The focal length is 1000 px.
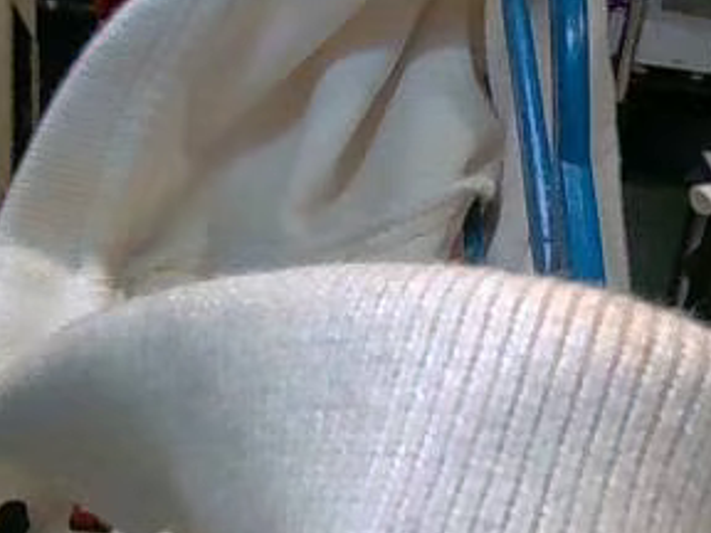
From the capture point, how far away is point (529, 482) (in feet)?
0.173

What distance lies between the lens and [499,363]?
5.4cm

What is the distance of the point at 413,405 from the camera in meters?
0.056

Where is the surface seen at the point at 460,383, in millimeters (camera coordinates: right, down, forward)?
(6, 7, 55)

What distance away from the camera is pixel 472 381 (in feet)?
0.180

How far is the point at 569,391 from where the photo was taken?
53 mm

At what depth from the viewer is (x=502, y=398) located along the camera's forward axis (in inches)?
2.13

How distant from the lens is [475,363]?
0.180 feet

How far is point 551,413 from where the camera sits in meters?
0.053

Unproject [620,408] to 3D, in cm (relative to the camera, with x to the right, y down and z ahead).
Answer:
(1.4, 0.8, 5.3)

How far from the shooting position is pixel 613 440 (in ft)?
0.172

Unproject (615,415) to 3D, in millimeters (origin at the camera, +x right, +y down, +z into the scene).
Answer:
(14, 8, 53)
